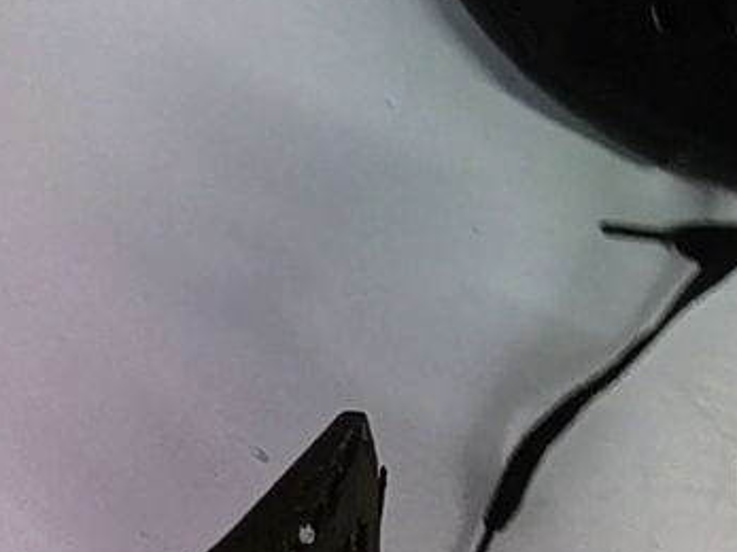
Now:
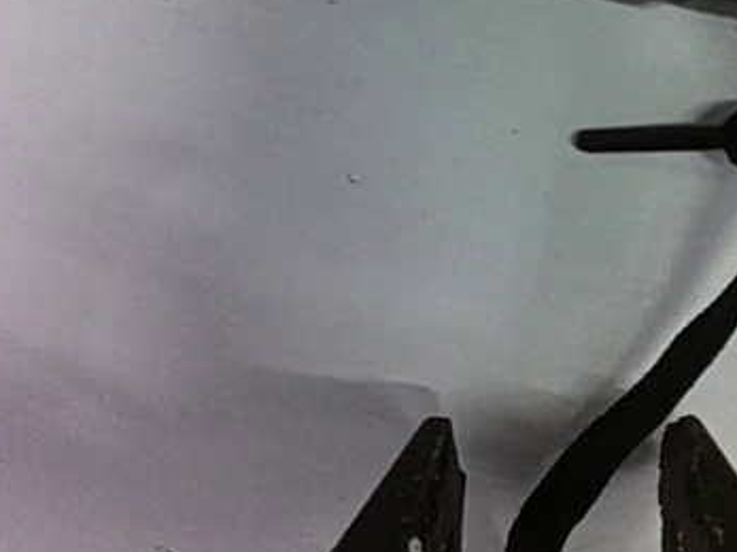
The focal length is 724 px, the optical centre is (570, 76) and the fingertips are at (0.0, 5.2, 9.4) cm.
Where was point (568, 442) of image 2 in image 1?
[563, 390]
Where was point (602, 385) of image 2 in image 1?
[584, 361]
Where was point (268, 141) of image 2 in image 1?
[430, 200]
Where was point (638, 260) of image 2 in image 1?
[618, 297]
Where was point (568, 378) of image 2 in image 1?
[566, 354]
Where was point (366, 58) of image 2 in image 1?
[496, 167]
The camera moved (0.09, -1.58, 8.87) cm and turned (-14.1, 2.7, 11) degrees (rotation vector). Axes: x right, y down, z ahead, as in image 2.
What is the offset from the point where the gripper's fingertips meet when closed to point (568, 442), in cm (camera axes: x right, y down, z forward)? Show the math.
Same point in image 1: (563, 390)
Lens distortion: noticeable, but triangulation still works here
With the camera's turn undone = (563, 390) rotated by (14.1, -2.7, -11) degrees = (570, 195)
Shift in y = 195 - 442 = -247 px
Pixels from centre = 195 - 76 = 119 px
Depth = (focal length · move down - pixels from centre · move ahead) / shift = (724 · (-1.58) - 119 · 8.87) / (-247) = (-1143.92 - 1055.53) / (-247) = -2199.45 / (-247) = 8.9 cm
Right of the camera ≈ 0.0 cm
Down from the camera ≈ 4.9 cm
From the fingertips = (right, down, depth) - fingertips = (0.0, 4.9, 8.9) - (0.0, 5.2, 9.4) = (0.0, -0.3, -0.5) cm
Between the fingers? yes
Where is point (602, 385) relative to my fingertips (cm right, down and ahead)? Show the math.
Same point in image 1: (584, 361)
Lens distortion: noticeable, but triangulation still works here
With the camera's turn undone = (584, 361) rotated by (14.1, -2.7, -11) degrees = (584, 167)
Shift in y = 167 - 385 = -218 px
Pixels from centre = 167 - 76 = 91 px
Depth = (focal length · move down - pixels from centre · move ahead) / shift = (724 · (-1.58) - 91 · 8.87) / (-218) = (-1143.92 - 807.17) / (-218) = -1951.09 / (-218) = 8.9 cm
Right of the camera ≈ 0.4 cm
Down from the camera ≈ 4.1 cm
From the fingertips = (right, down, depth) - fingertips = (0.4, 4.1, 8.9) - (0.0, 5.2, 9.4) = (0.4, -1.1, -0.5) cm
Between the fingers? maybe
